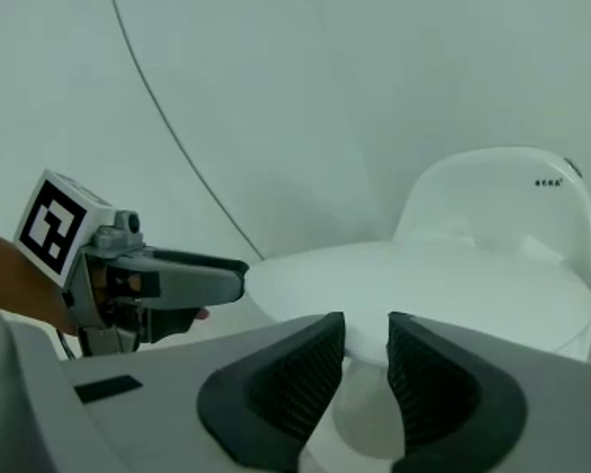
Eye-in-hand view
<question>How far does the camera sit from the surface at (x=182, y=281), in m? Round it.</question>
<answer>0.18 metres</answer>
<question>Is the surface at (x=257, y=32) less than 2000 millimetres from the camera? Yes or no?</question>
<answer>yes</answer>
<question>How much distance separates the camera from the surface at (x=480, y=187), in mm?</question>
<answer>349 millimetres</answer>
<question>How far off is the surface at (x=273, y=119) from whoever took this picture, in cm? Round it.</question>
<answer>83 centimetres</answer>
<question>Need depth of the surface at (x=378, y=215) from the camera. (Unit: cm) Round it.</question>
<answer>111 centimetres</answer>
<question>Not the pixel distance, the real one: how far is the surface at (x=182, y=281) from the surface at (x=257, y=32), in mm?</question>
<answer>971 millimetres</answer>
